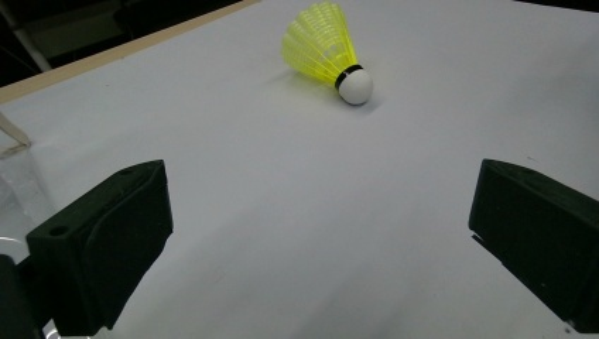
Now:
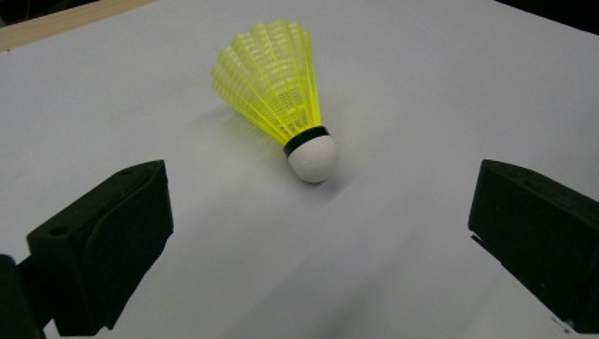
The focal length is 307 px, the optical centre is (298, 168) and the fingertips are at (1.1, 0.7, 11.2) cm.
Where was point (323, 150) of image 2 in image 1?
[361, 79]
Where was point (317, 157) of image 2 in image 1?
[357, 83]
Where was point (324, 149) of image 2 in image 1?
[361, 77]
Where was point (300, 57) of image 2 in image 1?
[340, 23]
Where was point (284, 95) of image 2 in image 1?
[333, 46]
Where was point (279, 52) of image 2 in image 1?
[327, 21]
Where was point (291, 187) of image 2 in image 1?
[341, 109]
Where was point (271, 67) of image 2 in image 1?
[324, 29]
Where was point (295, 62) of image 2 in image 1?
[338, 27]
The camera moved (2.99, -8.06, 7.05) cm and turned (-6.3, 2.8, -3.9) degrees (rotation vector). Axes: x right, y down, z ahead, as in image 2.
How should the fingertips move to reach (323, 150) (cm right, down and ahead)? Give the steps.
Match in image 1: (361, 79)
Lens distortion: small
Without the rotation = (361, 79) rotated by (6.3, -2.8, 3.9) degrees = (355, 46)
Disparity in y = 46 - 150 = -104 px
Pixels from centre = 46 - 168 = -122 px
Depth = (focal length · move down - pixels from centre · move ahead) / disparity = (307 · (-8.06) - (-122) · 7.05) / (-104) = (-2474.42 - (-860.1)) / (-104) = -1614.32 / (-104) = 15.5 cm
Right of the camera = (x - centre x) · depth / focal length = (323 - 298) · 15.5 / 307 = 1.3 cm
Down from the camera = (y - centre y) · depth / focal length = (150 - 168) · 15.5 / 307 = -0.9 cm
Offset = (right, down, depth) - fingertips = (1.3, -0.9, 15.5) - (1.1, 0.7, 11.2) = (0.2, -1.6, 4.3) cm
Between the fingers? no
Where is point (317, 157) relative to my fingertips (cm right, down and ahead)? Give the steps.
Match in image 1: (357, 83)
Lens distortion: small
Without the rotation = (357, 83) rotated by (6.3, -2.8, 3.9) degrees = (350, 50)
Disparity in y = 50 - 157 = -107 px
Pixels from centre = 50 - 168 = -118 px
Depth = (focal length · move down - pixels from centre · move ahead) / disparity = (307 · (-8.06) - (-118) · 7.05) / (-107) = (-2474.42 - (-831.9)) / (-107) = -1642.52 / (-107) = 15.4 cm
Right of the camera = (x - centre x) · depth / focal length = (317 - 298) · 15.4 / 307 = 1.0 cm
Down from the camera = (y - centre y) · depth / focal length = (157 - 168) · 15.4 / 307 = -0.6 cm
Offset = (right, down, depth) - fingertips = (1.0, -0.6, 15.4) - (1.1, 0.7, 11.2) = (-0.1, -1.3, 4.2) cm
Between the fingers? no
